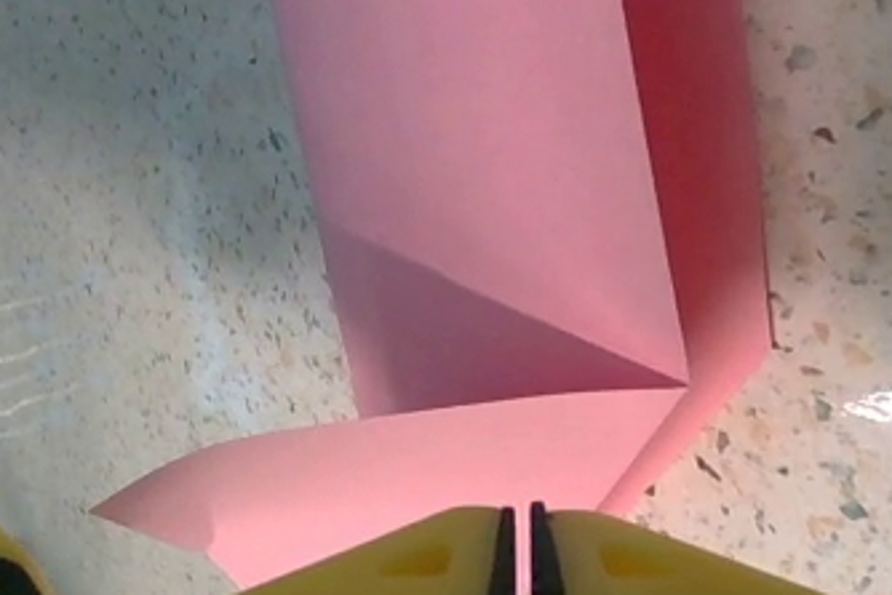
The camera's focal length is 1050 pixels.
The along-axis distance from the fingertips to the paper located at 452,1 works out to 7.0 centimeters.
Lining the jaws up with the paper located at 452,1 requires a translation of 0.9 centimeters left and 3.0 centimeters up.
